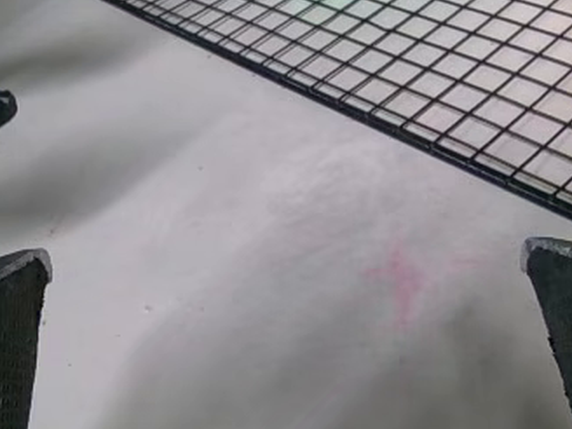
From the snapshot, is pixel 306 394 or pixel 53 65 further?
pixel 53 65

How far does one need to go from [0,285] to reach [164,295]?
98 millimetres

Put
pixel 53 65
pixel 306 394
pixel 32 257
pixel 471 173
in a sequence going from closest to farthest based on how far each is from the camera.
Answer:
pixel 32 257, pixel 306 394, pixel 471 173, pixel 53 65

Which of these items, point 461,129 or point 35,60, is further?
point 35,60

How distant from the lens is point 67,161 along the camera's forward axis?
8.74 inches

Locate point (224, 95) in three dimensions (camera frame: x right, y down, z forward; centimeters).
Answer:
(-2.1, -4.0, 23.5)

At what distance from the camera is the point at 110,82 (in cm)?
24.9

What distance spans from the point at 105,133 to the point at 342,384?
0.125 m

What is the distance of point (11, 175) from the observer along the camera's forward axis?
221 millimetres

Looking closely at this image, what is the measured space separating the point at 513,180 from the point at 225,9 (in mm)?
141

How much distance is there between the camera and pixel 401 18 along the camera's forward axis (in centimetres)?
25.3

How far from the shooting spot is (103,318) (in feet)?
0.573

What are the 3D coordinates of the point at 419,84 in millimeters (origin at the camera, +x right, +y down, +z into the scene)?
(42, -41, 224)

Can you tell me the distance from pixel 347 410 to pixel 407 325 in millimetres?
26

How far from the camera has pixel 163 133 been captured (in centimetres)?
22.5

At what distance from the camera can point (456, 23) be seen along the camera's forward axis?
24.5 cm

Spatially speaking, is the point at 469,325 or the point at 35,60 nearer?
the point at 469,325

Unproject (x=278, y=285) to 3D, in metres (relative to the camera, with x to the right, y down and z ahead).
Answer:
(-0.002, 0.018, 0.175)

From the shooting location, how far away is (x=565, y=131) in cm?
19.9

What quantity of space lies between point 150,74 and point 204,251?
0.299 feet

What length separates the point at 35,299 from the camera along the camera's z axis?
0.094 meters

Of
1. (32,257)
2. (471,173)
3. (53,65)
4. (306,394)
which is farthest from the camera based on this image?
(53,65)

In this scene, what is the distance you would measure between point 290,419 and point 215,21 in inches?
6.75
